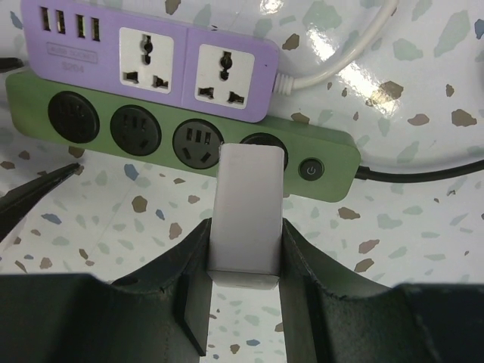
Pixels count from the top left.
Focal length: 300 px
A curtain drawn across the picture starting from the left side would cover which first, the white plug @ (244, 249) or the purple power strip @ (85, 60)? the purple power strip
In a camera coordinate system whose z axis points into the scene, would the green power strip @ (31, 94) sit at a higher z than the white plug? yes
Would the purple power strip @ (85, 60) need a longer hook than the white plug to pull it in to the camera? yes
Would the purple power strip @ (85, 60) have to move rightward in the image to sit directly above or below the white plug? yes
